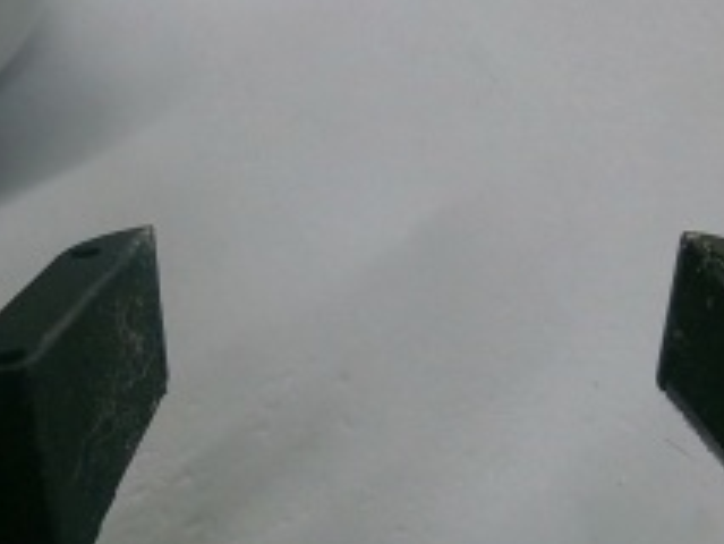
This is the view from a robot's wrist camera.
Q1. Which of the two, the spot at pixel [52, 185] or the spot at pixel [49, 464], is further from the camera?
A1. the spot at pixel [52, 185]

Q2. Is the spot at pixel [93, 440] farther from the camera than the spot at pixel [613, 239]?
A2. no

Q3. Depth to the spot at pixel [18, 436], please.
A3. 7.3 centimeters

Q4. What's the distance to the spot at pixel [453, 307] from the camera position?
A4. 16.7 centimeters

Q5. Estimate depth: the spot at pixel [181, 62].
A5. 18.7 centimeters

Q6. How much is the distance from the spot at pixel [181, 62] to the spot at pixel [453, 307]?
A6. 9.2 centimeters

